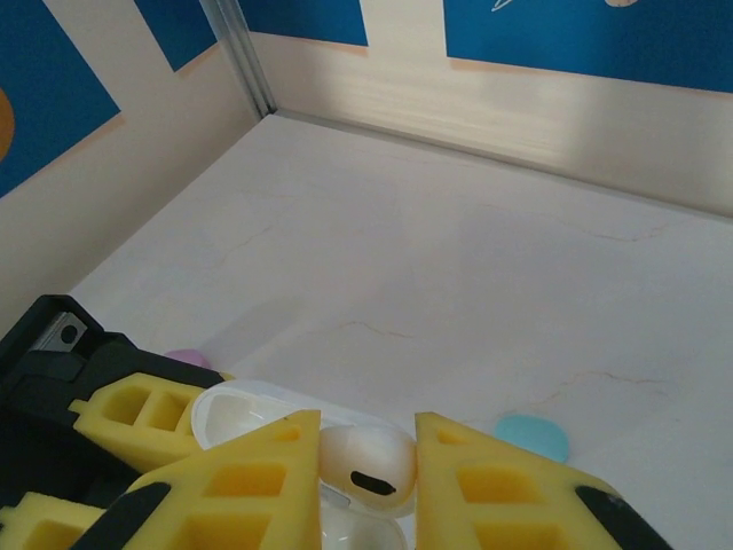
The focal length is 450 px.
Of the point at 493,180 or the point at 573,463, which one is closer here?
the point at 573,463

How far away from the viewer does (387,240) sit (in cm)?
57.1

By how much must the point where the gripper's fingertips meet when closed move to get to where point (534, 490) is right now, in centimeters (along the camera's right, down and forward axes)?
(2.3, -0.3, -3.0)

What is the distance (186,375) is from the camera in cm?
12.8

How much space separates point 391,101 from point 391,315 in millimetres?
358

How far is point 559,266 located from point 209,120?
63.1 centimetres

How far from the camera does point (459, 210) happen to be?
0.579 meters

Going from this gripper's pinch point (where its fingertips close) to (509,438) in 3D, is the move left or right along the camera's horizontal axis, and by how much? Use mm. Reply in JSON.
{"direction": "right", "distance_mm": 120}

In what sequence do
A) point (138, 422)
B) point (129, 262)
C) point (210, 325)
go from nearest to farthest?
1. point (138, 422)
2. point (210, 325)
3. point (129, 262)

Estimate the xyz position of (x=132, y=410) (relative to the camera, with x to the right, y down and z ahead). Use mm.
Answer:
(-65, 39, 126)

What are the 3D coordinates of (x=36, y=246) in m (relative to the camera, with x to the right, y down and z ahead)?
(-0.466, -0.038, 0.634)

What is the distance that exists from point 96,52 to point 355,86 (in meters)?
0.367

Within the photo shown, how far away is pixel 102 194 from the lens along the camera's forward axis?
0.685 meters

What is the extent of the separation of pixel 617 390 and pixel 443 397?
0.156 meters

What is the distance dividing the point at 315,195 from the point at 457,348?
32.0 centimetres

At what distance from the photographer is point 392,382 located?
451 millimetres

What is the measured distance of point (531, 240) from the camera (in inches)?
20.67

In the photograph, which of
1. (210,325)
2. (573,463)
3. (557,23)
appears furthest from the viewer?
(210,325)

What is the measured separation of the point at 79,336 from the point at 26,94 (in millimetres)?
583

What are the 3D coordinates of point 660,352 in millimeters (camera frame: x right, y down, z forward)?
(277, 74, 414)

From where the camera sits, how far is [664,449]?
14.36 inches

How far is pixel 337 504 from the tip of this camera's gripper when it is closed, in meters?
0.020

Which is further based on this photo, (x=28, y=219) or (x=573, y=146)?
(x=28, y=219)

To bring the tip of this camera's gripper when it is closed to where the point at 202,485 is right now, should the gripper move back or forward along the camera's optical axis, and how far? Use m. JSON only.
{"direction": "back", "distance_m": 0.031}

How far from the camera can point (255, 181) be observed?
0.705 m

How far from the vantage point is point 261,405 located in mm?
105

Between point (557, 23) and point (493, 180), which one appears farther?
point (493, 180)
